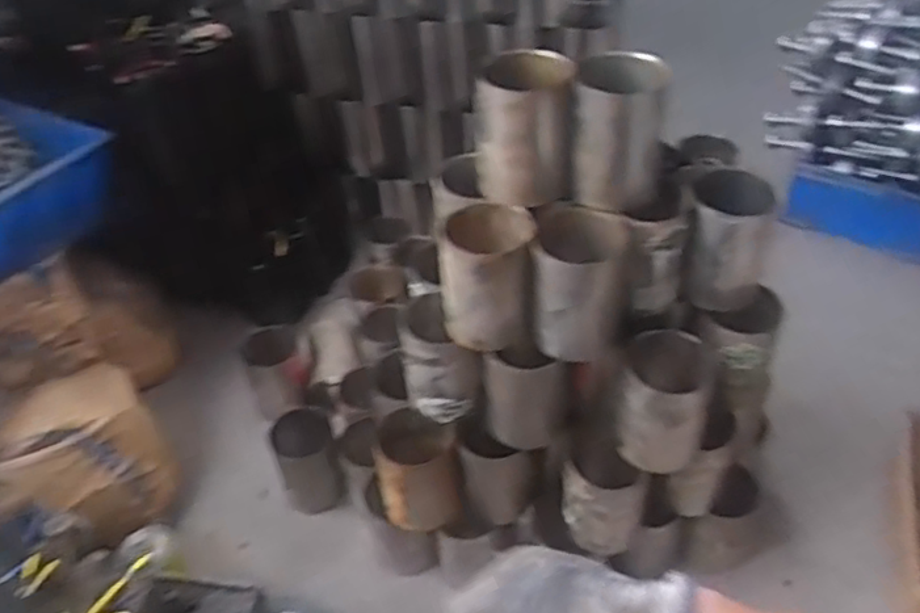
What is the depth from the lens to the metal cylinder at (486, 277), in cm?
83.1
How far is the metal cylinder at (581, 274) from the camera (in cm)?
79.9
